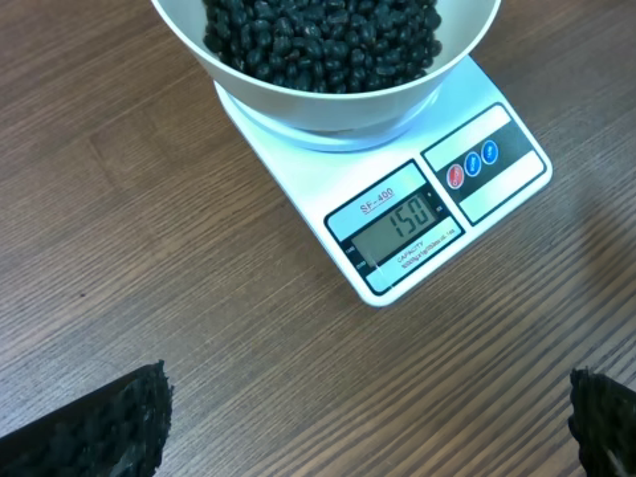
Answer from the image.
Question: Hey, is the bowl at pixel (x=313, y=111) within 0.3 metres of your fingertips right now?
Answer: Yes.

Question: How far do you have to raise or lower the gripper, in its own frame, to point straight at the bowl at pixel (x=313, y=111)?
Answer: 0.040 metres up.

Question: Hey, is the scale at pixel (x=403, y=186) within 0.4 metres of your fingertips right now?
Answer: Yes.

